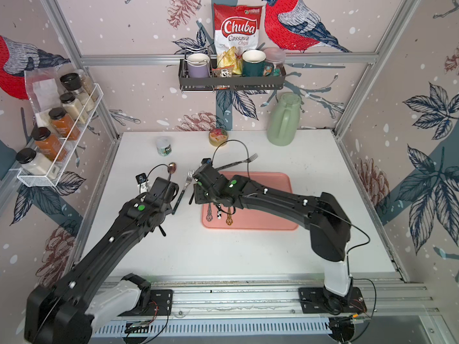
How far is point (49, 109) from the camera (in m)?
0.720
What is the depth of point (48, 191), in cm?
79.4
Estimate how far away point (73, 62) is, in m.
0.931
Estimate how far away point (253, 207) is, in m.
0.590
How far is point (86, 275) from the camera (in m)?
0.427
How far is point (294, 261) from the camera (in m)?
0.834
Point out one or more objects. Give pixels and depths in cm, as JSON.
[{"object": "small white jar", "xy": [164, 144], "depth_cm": 111.2}, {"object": "beige spice jar", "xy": [71, 106], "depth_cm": 77.0}, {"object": "green plastic jug", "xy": [282, 126], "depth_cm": 103.1}, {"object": "large black-lid spice jar", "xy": [71, 81], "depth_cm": 79.6}, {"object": "white spice jar front", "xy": [32, 162], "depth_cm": 60.8}, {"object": "clear acrylic spice rack", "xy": [42, 168], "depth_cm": 63.0}]
